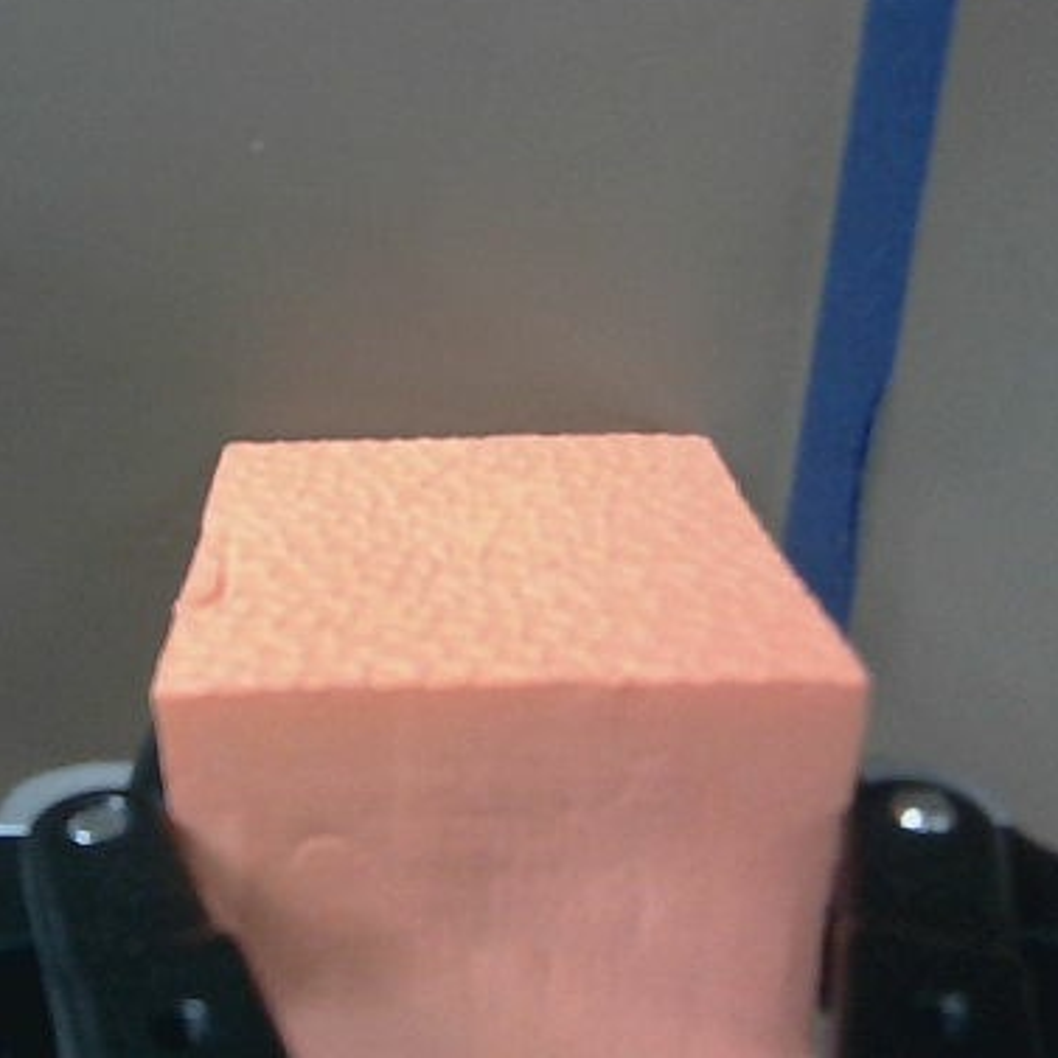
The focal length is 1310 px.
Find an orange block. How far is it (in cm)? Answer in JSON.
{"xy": [512, 714], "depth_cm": 10.6}
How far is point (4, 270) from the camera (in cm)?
15.6
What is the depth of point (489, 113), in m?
0.15
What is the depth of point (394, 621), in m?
0.11
